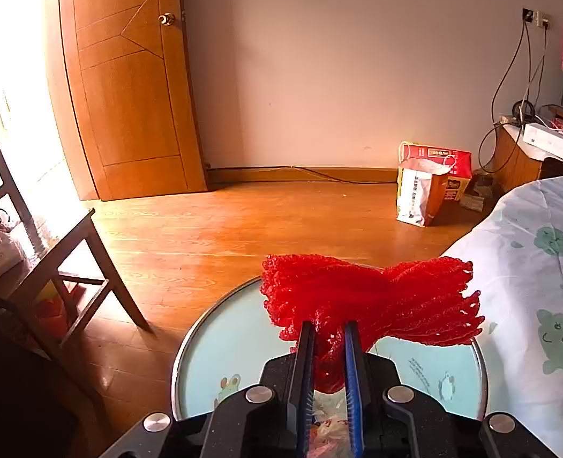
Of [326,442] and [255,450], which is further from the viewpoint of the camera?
[326,442]

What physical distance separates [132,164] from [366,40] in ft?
4.670

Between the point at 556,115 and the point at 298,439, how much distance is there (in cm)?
197.6

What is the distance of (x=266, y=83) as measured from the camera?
5.139 feet

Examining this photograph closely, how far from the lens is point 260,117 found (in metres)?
1.673

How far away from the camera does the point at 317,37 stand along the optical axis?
1393mm

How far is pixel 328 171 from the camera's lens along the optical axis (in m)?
1.760

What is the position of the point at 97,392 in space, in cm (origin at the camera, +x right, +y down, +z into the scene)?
(-59.1, 48.2, 81.7)

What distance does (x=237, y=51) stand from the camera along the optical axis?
58.44 inches

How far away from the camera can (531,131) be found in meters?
1.075

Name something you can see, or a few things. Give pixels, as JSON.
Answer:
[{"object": "red foam fruit net", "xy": [371, 300]}]

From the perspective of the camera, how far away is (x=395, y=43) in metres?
1.336

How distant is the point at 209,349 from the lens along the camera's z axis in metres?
0.254

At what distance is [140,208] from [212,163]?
1.609 feet

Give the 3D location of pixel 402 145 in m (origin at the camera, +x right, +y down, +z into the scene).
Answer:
(0.582, -0.417, 1.511)

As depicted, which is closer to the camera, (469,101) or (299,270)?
(299,270)

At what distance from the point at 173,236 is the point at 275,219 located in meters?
0.487

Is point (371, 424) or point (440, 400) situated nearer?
point (371, 424)
